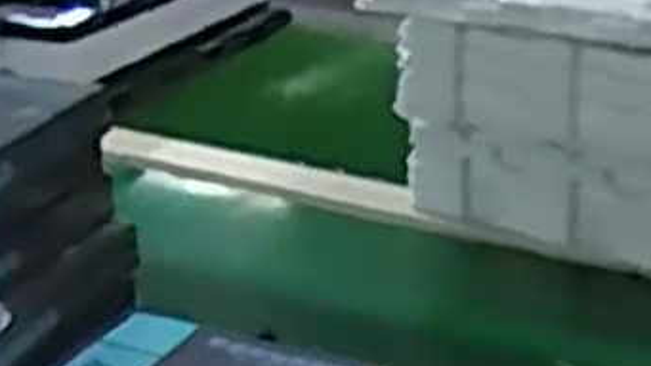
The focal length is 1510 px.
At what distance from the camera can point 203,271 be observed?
866 millimetres

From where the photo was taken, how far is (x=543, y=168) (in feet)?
2.839

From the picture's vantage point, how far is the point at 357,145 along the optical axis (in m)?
1.165

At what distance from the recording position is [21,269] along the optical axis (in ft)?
1.571

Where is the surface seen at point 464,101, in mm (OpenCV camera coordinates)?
(80, -46, 865)

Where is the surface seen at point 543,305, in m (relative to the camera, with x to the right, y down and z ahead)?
(0.127, 0.072, 0.878)

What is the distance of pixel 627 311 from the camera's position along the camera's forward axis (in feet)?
2.818

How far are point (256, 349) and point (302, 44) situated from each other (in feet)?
2.890

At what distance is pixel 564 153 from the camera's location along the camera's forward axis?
0.847 meters

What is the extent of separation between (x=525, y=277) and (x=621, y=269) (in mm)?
59

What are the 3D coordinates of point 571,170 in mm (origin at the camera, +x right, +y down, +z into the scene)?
(139, -7, 852)

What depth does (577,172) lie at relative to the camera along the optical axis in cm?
84.9

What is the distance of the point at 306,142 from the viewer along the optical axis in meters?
1.157

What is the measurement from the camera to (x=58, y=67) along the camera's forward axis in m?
1.095

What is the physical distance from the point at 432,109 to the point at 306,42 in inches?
18.11

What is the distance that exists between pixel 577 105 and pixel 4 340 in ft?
1.447

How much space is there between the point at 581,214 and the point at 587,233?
0.013m

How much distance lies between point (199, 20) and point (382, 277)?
43.0 cm
